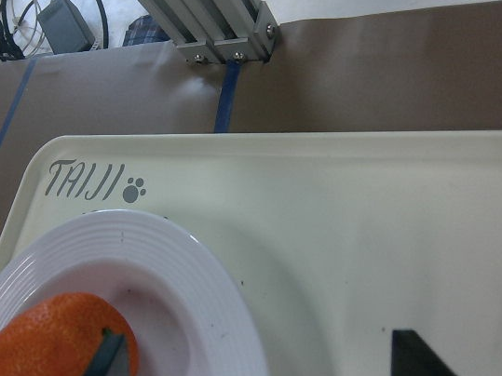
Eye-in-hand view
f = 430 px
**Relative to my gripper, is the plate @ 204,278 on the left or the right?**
left

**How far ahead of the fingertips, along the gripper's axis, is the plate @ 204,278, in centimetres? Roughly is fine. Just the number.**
6

